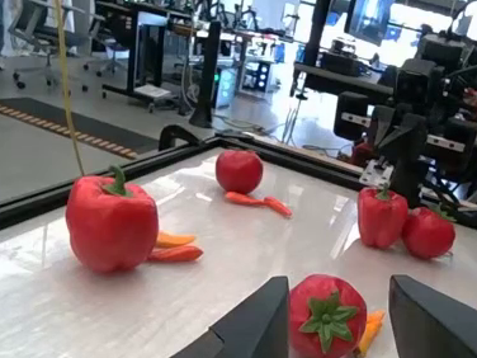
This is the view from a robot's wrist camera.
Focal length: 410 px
How far would the fingers have to move in a straight line to touch the red pepper located at (111, 216)? Round it. 28 cm
Estimate how much forward motion is left before the fingertips draw even with the red tomato located at (327, 306). Round it. 17 cm
I'm the arm. In my wrist camera, how far is the red tomato located at (327, 306) above or below where I'm pointing? Round it. 10 cm down
